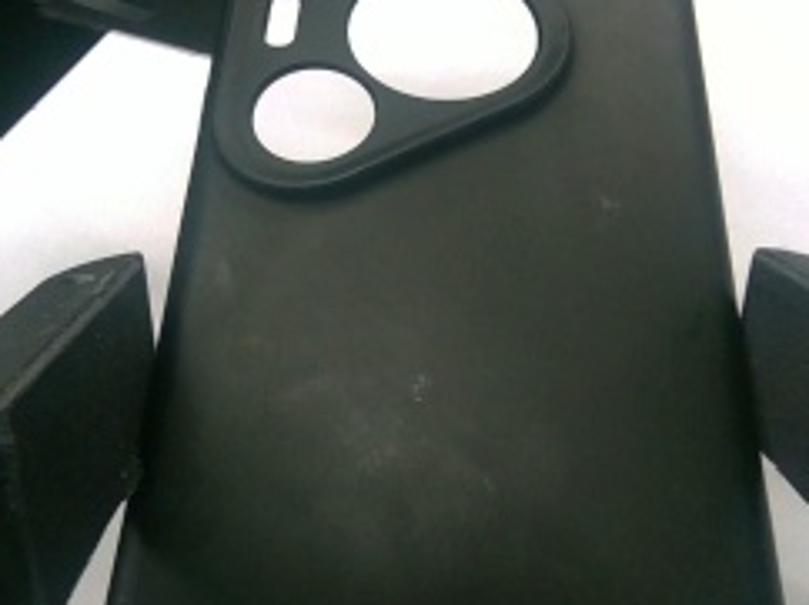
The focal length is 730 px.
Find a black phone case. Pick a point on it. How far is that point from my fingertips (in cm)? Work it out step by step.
Where the fingertips would meet: at (450, 349), depth: about 11.2 cm
Black phone case: at (446, 523), depth: about 7.4 cm
Forward = object depth - fingertip depth = 7.4 - 11.2 = -3.8 cm
Right of the fingertips: about -0.3 cm
Down from the fingertips: about 1.6 cm
Distance = sqrt(forward^2 + right^2 + down^2) = sqrt((-3.8)^2 + (-0.3)^2 + 1.6^2) = 4.1 cm
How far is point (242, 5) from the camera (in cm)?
10.5
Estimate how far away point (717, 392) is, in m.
0.08
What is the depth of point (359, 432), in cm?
7.8
